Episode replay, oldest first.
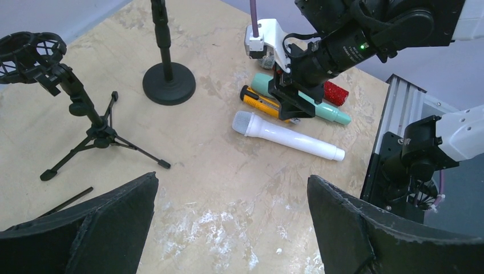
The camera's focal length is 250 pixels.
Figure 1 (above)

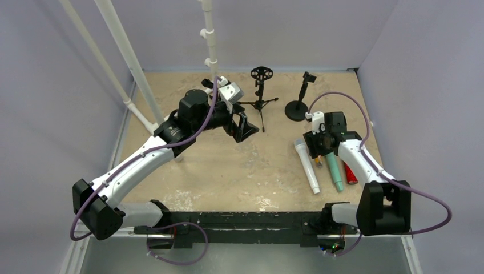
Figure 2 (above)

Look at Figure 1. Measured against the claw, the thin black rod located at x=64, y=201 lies left.
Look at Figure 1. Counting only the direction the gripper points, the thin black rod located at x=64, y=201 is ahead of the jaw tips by 10.5 cm.
